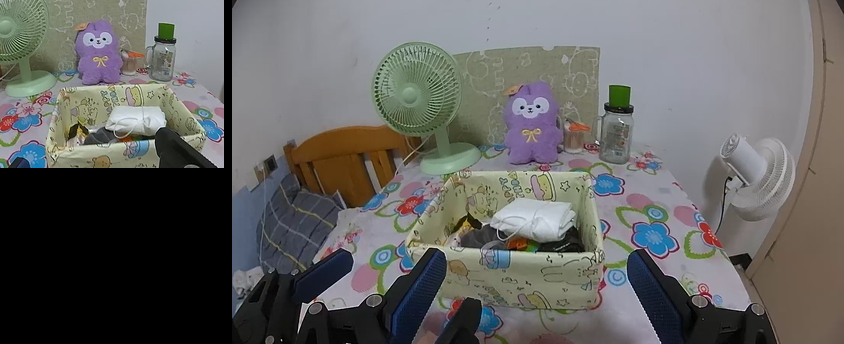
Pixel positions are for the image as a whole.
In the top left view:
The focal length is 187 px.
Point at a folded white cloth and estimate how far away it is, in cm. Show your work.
Location: (136, 120)
Edges: (106, 121), (166, 121)
Apparent size = 166 - 106 = 60 px
Physical size ~ 8.7 cm
Distance = focal length * physical size / apparent size = 187 * 8.7 / 60 = 27.1 cm
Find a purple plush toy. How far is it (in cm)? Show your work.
Location: (100, 53)
Edges: (78, 55), (119, 50)
Apparent size = sqrt((119 - 78)**2 + (55 - 50)**2) = 41 px
Physical size ~ 13.0 cm
Distance = focal length * physical size / apparent size = 187 * 13.0 / 41 = 59.3 cm
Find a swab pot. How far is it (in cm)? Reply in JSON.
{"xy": [130, 64], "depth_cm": 61.1}
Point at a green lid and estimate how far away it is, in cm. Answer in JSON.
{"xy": [166, 31], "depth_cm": 51.6}
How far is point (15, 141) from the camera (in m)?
0.34
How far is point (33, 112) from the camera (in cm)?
43.5
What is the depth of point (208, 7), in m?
0.60
